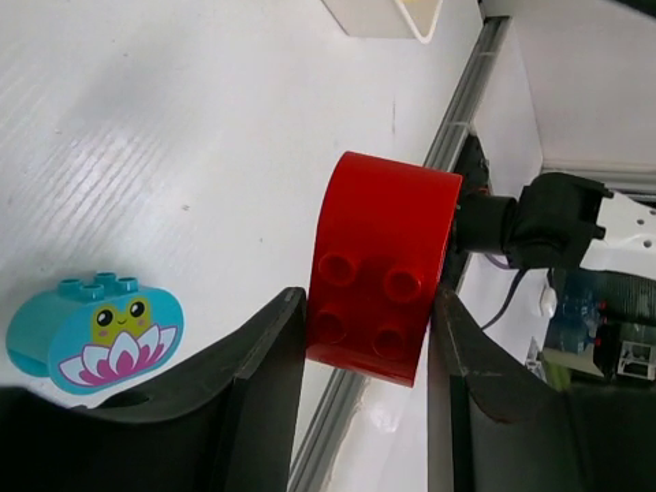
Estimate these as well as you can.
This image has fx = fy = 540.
The red lego at <387, 211> appears at a camera distance of 13.1cm.
The length of the red lego at <387, 211> is about 5.6cm.
The width of the red lego at <387, 211> is 3.1cm.
